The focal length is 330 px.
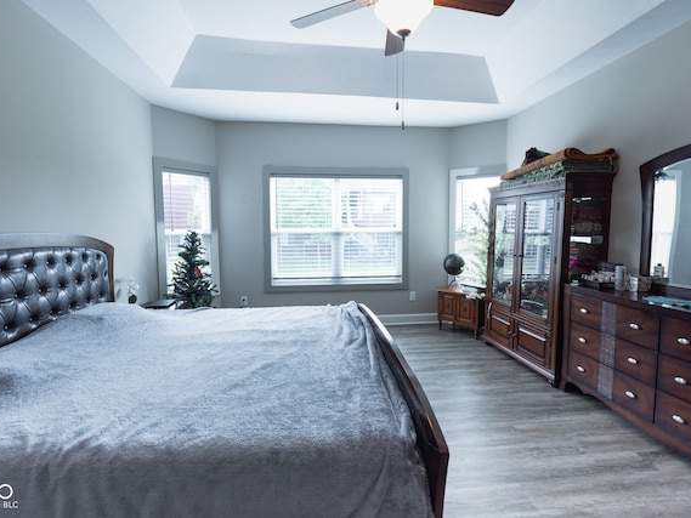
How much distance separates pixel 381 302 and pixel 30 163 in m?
3.64

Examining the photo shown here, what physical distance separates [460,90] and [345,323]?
2783 mm

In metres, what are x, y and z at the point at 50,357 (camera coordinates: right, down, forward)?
(-1.33, 0.44, 1.52)

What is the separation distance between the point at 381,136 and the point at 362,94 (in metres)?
1.06

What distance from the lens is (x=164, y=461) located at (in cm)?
95

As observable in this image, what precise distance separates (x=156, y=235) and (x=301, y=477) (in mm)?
3306

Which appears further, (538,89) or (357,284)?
(357,284)

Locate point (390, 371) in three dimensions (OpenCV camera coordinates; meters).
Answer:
(0.20, 0.51, 1.50)

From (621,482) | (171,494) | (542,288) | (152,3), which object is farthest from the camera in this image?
(542,288)

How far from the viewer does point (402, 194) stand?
4.41m

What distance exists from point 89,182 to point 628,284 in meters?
4.10

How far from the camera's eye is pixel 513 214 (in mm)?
3358

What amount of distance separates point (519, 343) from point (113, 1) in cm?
413

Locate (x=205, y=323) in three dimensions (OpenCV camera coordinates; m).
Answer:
(-0.95, 0.44, 2.28)

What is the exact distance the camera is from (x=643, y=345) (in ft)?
6.74

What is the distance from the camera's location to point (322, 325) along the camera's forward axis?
216 centimetres

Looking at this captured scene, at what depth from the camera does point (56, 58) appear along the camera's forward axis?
7.15 ft

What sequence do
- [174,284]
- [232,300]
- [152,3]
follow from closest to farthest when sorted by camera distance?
[152,3], [174,284], [232,300]

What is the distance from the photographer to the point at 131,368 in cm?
152

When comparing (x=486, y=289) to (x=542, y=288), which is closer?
(x=542, y=288)

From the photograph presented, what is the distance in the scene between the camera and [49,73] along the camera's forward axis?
6.94 ft

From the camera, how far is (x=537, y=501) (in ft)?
5.37

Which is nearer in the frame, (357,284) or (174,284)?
(174,284)
